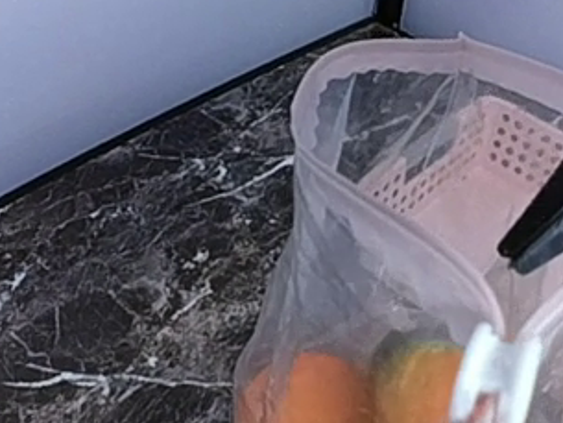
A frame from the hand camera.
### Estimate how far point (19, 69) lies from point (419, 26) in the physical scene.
My estimate is 58.4 centimetres.

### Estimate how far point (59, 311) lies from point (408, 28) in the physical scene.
My estimate is 65.8 centimetres.

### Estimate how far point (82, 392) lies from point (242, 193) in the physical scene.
My estimate is 24.1 centimetres.

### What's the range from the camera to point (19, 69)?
It's 53.6 centimetres away.

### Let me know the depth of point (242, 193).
Point (242, 193) sits about 59.0 centimetres away.

